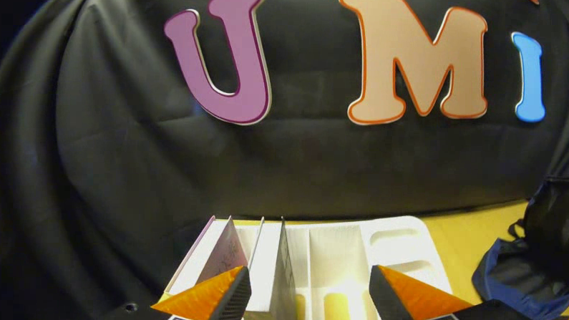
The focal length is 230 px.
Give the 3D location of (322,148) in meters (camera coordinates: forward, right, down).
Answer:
(0.482, 0.080, -0.028)

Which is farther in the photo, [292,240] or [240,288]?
[292,240]

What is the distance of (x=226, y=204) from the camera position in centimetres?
59.6

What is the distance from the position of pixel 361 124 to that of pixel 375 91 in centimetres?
8.5

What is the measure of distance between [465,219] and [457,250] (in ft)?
0.505

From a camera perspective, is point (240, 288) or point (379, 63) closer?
point (240, 288)

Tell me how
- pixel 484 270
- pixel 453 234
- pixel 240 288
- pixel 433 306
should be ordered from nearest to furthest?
pixel 433 306, pixel 240 288, pixel 484 270, pixel 453 234

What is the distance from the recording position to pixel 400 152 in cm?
45.5

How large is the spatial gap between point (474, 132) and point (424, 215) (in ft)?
1.004

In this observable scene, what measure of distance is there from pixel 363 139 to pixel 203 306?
0.441m

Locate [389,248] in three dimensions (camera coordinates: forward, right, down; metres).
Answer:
(0.274, 0.145, 0.141)

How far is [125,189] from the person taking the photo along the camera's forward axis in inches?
19.16

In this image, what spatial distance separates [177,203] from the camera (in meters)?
0.588

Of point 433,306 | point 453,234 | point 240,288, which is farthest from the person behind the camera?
point 453,234

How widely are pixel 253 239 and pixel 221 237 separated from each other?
0.098 meters

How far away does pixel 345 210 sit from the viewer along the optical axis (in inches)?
22.11

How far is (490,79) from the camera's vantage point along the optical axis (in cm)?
31.9

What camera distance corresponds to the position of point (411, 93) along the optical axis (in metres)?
0.376

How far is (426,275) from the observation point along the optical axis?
0.737 feet

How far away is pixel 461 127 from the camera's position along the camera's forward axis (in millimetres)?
393

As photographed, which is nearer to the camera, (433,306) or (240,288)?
(433,306)

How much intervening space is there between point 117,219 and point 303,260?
50.0cm

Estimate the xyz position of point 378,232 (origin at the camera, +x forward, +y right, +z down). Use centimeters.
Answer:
(29.3, 13.3, 11.8)
